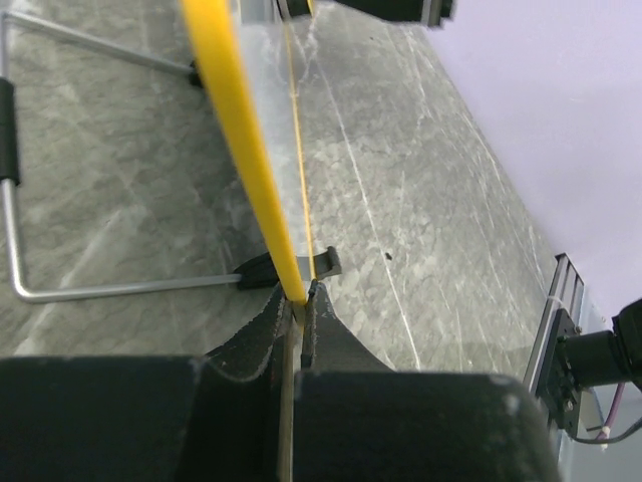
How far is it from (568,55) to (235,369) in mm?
758

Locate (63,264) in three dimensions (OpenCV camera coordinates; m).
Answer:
(-0.116, 0.010, 0.176)

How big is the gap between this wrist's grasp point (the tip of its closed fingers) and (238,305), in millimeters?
91

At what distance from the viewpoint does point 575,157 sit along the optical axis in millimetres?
664

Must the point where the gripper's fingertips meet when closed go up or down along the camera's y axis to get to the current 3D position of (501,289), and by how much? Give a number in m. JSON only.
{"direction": "down", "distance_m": 0.039}

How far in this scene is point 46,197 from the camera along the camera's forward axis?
0.598ft

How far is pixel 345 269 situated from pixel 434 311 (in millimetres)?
114

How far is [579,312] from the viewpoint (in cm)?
64.4

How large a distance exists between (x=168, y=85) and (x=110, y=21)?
0.165 feet

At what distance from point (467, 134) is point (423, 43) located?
17.7cm

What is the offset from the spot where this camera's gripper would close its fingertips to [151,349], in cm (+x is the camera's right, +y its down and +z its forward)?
(-7.5, 3.3, 3.8)

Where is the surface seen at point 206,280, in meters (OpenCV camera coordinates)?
(-0.064, 0.021, 0.220)

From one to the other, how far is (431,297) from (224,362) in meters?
0.32

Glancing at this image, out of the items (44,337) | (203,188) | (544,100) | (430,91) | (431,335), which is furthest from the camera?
(544,100)

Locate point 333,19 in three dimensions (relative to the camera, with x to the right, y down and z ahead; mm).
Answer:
(17, -266, 463)

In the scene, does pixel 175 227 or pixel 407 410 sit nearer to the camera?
pixel 407 410

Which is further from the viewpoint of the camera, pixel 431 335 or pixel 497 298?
pixel 497 298

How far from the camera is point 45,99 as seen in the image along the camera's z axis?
199 mm

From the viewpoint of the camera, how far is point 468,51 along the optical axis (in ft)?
2.29

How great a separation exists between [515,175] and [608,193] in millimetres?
149

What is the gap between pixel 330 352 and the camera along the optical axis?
8.3 cm

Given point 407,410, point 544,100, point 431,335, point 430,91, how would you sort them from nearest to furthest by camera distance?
point 407,410 → point 431,335 → point 430,91 → point 544,100

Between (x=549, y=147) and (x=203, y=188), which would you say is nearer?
(x=203, y=188)

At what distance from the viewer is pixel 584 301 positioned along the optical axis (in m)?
0.68

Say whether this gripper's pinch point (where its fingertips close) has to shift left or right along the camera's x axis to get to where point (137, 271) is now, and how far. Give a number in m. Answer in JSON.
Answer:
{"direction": "left", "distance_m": 0.086}

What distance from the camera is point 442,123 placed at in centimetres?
57.1

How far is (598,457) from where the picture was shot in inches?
18.78
